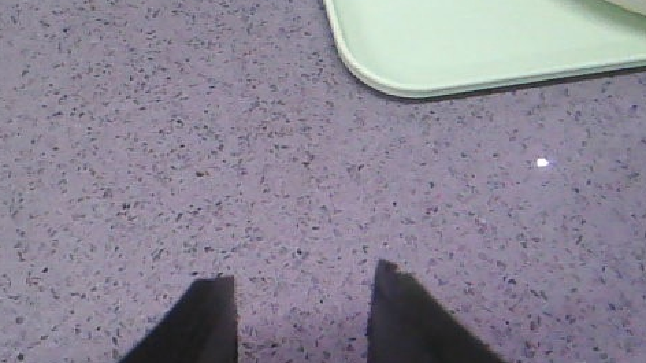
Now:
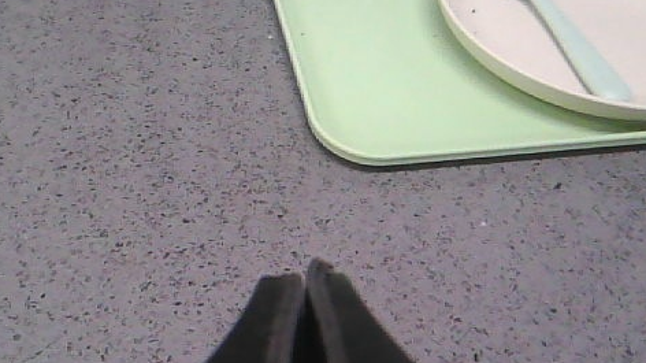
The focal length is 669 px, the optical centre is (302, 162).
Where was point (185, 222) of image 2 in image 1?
[198, 176]
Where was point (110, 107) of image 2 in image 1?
[106, 36]
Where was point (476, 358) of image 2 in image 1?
[533, 325]
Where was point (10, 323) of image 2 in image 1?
[11, 305]
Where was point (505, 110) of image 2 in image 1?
[570, 15]
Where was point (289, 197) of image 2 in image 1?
[316, 140]
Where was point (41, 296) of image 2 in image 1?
[44, 271]
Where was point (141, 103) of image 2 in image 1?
[142, 29]
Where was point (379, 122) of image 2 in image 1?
[419, 39]
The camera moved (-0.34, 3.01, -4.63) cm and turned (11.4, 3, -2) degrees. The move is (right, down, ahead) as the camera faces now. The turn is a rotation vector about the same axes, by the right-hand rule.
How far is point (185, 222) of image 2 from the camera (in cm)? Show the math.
Same point in image 1: (198, 176)
Lens distortion: small
With the camera's turn undone = (198, 176) rotated by (-11.4, -3, 2) degrees = (156, 308)
Parallax in y = 308 - 222 = 86 px
Pixels from centre = 308 - 162 = 146 px
Depth = (focal length * move down - pixels from centre * move ahead) / parallax = (669 * 3.01 - 146 * (-4.63)) / 86 = (2013.69 - (-675.98)) / 86 = 2689.67 / 86 = 31.3 cm
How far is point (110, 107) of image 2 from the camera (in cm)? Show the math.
Same point in image 1: (106, 36)
Lens distortion: small
With the camera's turn undone = (106, 36) rotated by (-11.4, -3, 2) degrees = (73, 162)
Parallax in y = 162 - 107 = 55 px
Pixels from centre = 162 - 162 = 0 px
Depth = (focal length * move down - pixels from centre * move ahead) / parallax = (669 * 3.01 - 0 * (-4.63)) / 55 = (2013.69 - 0) / 55 = 2013.69 / 55 = 36.6 cm
